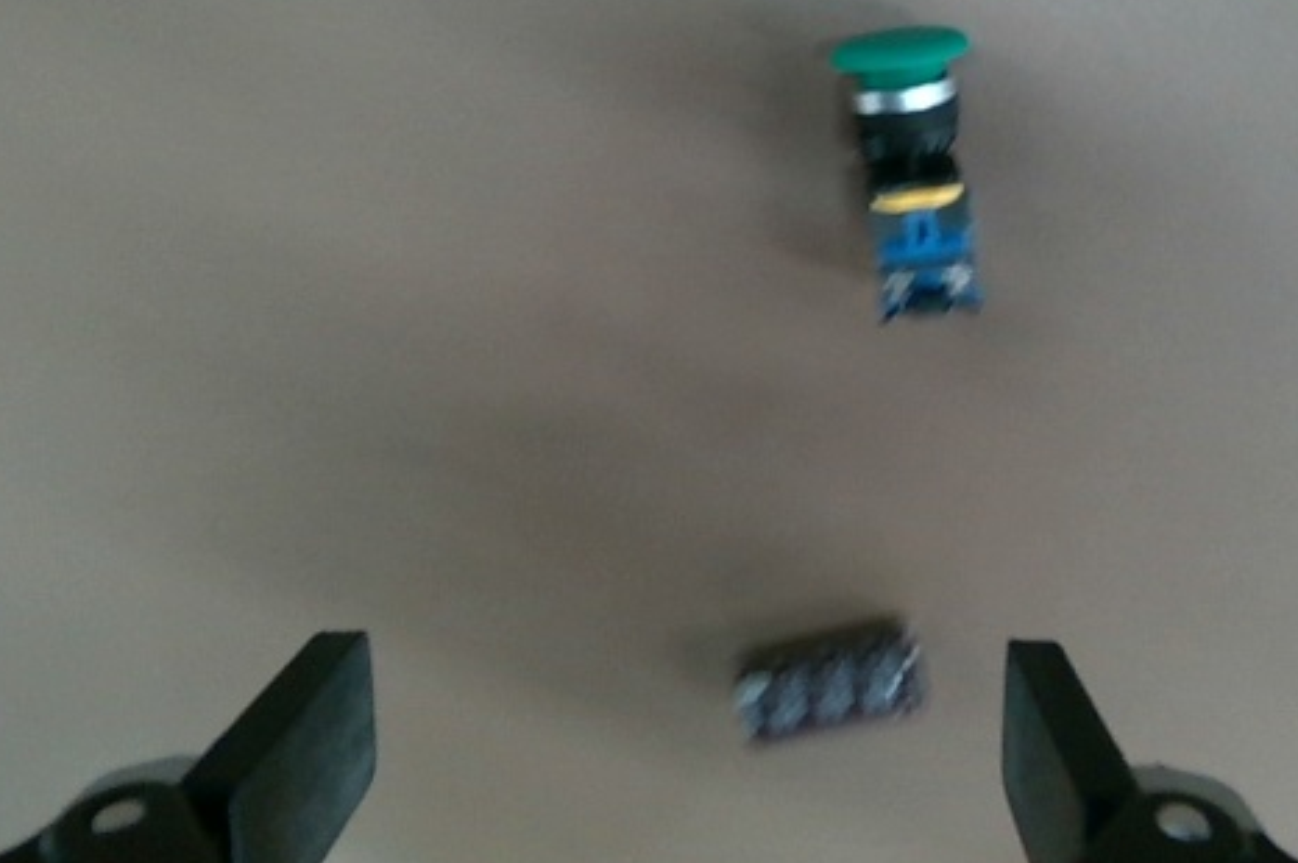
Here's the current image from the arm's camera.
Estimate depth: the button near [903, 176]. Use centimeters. About 30.1 cm from the camera.
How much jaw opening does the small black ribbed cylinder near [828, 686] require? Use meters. I'd say 0.033 m.
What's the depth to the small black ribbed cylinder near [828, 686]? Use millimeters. That's 369 mm.
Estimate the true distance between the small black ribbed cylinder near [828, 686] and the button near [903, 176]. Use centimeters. Around 18.3 cm.
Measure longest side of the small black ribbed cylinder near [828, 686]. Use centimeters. Roughly 6.5 cm at its longest.
